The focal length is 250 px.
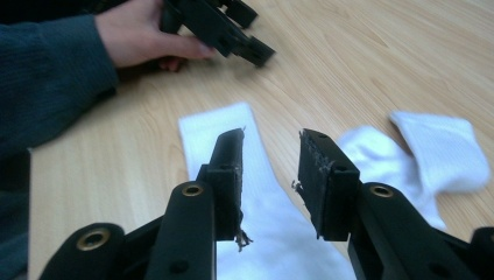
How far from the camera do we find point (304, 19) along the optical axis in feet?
1.147

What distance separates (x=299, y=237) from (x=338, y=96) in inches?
6.07

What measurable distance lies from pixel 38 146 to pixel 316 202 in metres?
0.281

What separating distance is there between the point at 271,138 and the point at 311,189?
151 mm

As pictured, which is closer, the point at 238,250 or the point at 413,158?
the point at 238,250

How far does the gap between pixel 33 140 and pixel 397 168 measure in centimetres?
33.4

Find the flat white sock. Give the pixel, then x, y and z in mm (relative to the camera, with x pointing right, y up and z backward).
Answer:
[257, 193], at (9, -42, -205)

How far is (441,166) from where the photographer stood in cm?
18.3

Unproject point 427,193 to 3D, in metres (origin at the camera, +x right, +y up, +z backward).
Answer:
(0.130, -0.038, -0.181)

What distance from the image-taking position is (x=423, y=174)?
0.589ft

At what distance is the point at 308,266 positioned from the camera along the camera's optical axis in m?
0.176

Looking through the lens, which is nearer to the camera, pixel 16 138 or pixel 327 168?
pixel 327 168

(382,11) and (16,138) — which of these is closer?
(16,138)

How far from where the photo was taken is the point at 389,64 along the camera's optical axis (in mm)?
289

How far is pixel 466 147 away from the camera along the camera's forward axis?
20.4 cm

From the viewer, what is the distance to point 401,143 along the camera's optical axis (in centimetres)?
23.0

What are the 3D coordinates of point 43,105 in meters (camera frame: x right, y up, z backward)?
(-0.186, 0.032, -0.231)

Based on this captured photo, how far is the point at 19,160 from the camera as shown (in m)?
0.241
